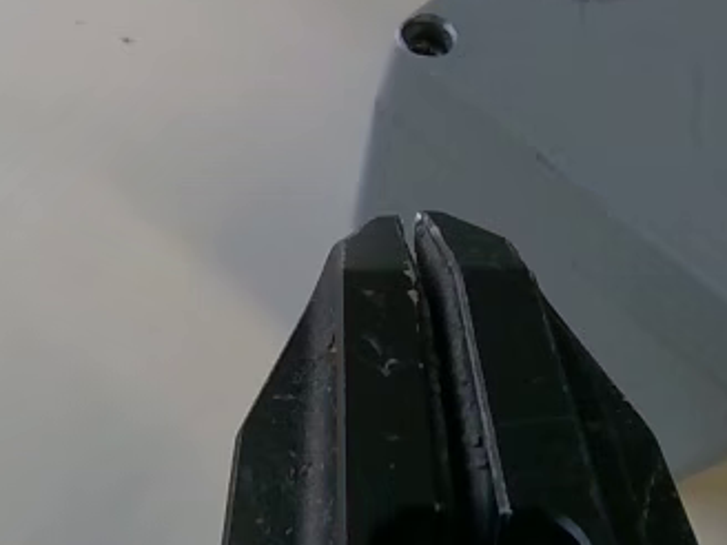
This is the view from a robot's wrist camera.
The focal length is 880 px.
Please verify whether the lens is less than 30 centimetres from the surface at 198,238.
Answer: yes
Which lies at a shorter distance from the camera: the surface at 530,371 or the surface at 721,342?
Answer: surface at 530,371
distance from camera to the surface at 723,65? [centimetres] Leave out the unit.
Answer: 12.8
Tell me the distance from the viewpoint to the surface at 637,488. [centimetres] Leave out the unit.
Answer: 6.5
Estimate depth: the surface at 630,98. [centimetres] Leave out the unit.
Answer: 12.4
